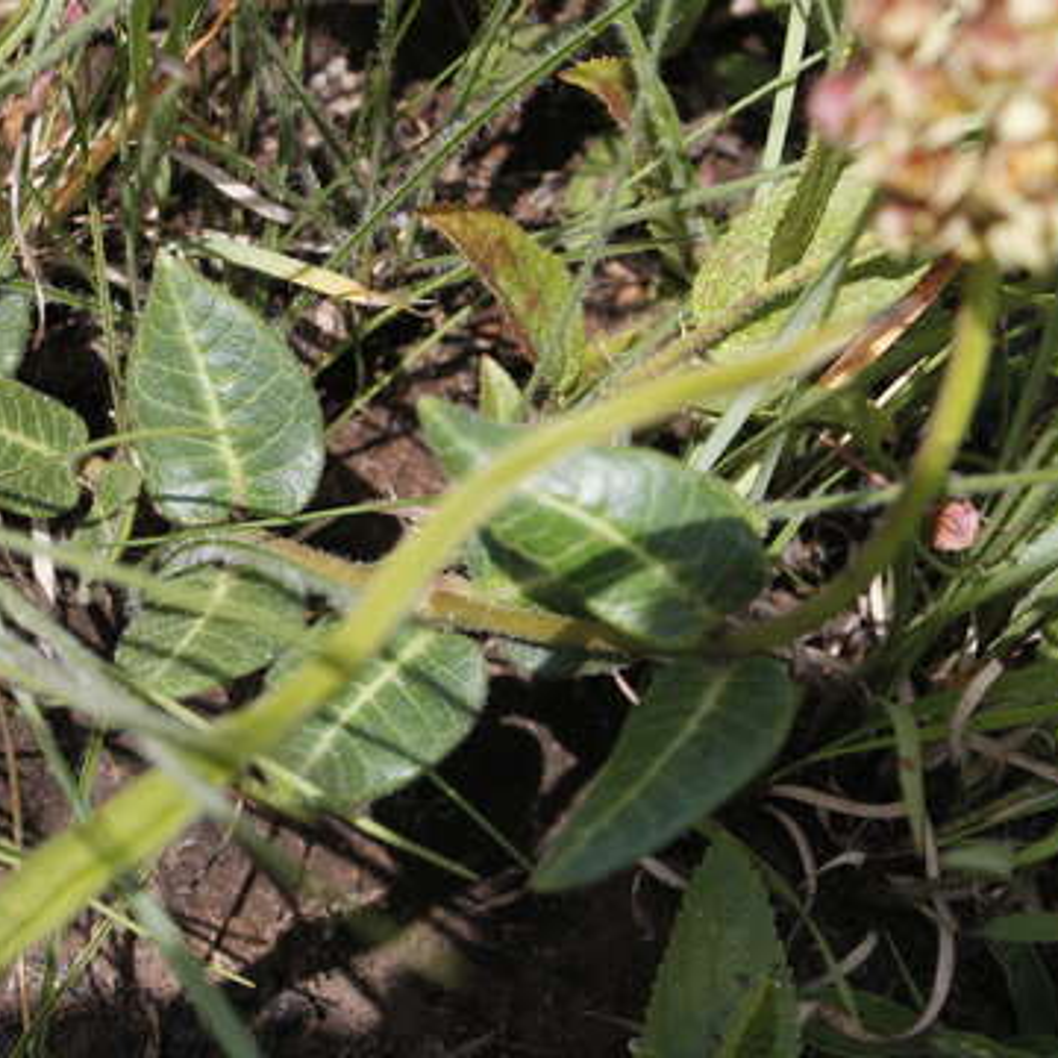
Measured from the camera, the broad green leaf seen at [612, 533] is 14.5 inches away.
Relative to the camera, the plant stem seen at [918, 480] sits at a depth of 12.5 inches.
Measured point to point, the plant stem seen at [918, 480] and the broad green leaf seen at [612, 533] are 2.4 inches apart.
The scene depth at the surface at [686, 601] is 14.7 inches.
